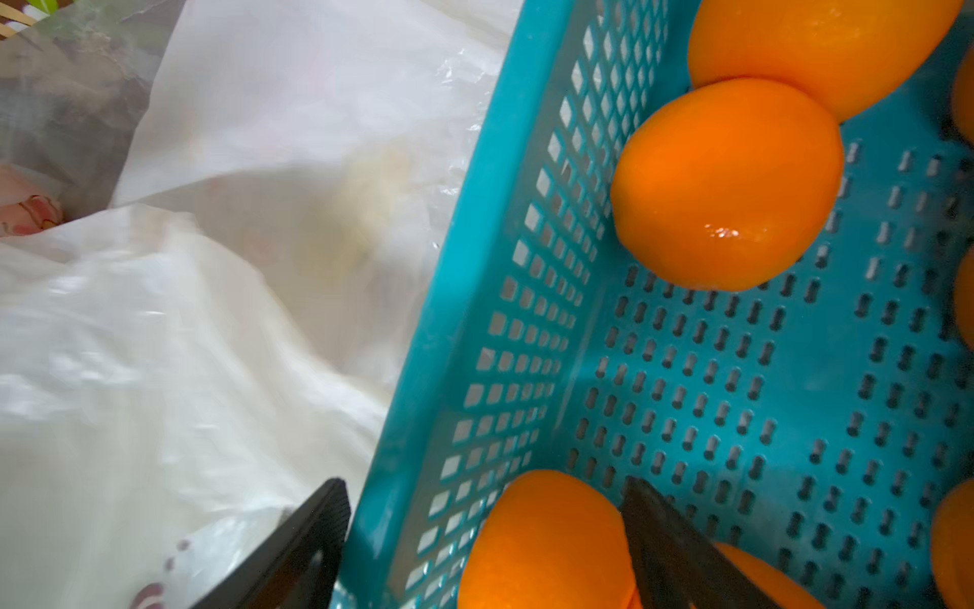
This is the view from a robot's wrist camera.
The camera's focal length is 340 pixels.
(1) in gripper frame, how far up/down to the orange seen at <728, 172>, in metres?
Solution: Up: 0.074 m.
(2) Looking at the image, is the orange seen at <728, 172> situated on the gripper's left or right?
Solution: Right.
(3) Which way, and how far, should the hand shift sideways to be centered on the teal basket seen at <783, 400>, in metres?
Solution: Right: 0.126 m.
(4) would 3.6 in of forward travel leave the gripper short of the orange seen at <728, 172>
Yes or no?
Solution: No.
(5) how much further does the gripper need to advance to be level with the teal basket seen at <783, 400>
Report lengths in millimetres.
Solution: Roughly 51 mm.
